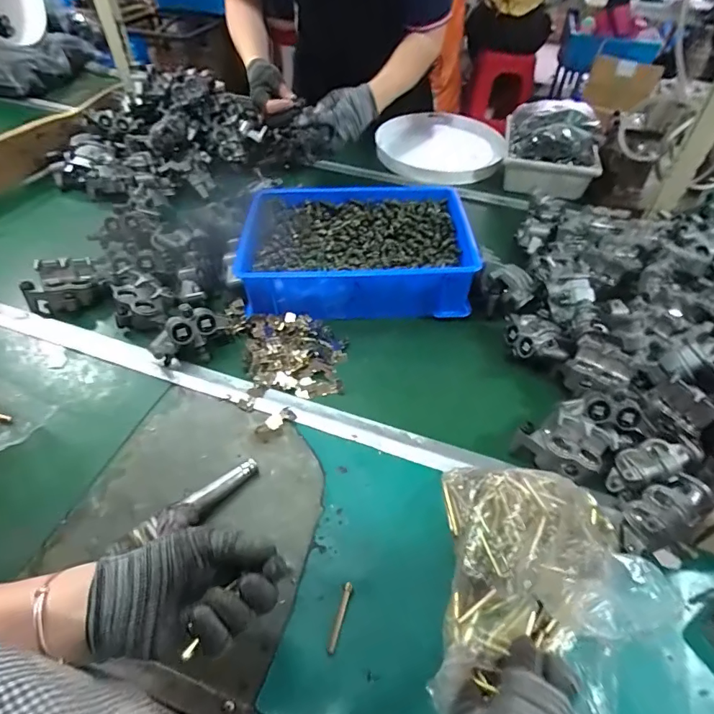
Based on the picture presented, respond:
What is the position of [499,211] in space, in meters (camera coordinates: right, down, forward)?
(0.344, -0.350, 1.071)

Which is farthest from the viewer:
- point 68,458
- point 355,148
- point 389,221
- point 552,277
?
point 355,148

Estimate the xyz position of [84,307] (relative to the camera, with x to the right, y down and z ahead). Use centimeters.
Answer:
(-41.2, -7.5, 69.8)

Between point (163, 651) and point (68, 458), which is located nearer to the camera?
point (163, 651)

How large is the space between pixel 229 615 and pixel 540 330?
50.9 centimetres

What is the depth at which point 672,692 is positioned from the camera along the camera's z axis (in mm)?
382

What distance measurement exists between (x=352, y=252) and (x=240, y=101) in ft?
2.145

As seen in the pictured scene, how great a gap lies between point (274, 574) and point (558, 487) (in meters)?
0.278

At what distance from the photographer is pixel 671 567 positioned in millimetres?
450

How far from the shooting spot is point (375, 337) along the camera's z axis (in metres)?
0.670

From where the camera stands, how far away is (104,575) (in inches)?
12.25

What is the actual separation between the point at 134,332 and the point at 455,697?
1.992ft

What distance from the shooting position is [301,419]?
562 millimetres

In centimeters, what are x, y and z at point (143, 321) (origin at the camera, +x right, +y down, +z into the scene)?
(-31.2, -5.2, 67.0)

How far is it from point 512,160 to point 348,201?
1.316 ft

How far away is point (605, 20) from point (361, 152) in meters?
1.884

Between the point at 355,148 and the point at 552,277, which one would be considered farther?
the point at 355,148

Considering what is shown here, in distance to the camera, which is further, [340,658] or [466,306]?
[466,306]

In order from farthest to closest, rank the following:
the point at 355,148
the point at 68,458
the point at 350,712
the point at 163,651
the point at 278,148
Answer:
1. the point at 355,148
2. the point at 278,148
3. the point at 68,458
4. the point at 350,712
5. the point at 163,651

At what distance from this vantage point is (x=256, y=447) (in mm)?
538

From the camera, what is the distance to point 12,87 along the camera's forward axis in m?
1.245

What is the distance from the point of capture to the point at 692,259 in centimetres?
71.3

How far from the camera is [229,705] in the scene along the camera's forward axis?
37.3 cm
